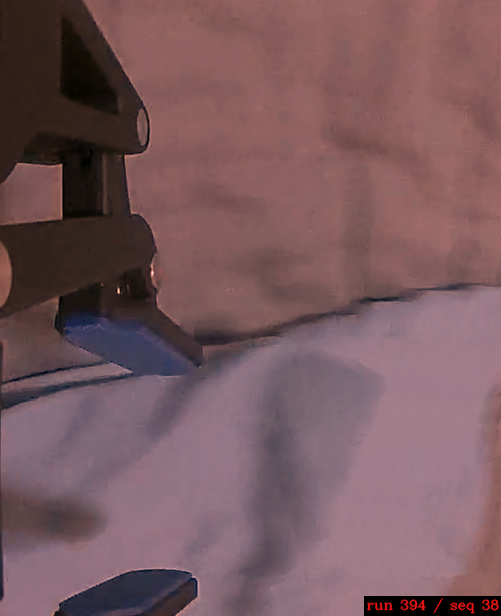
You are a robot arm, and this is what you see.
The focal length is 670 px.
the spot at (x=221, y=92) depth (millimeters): 219
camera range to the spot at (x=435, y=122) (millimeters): 279
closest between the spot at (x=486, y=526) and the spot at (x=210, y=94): spot at (x=210, y=94)
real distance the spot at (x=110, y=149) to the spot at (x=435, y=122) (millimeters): 215
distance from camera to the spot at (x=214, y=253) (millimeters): 241
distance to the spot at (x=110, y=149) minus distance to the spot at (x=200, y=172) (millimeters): -129
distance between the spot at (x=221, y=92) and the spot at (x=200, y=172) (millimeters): 29
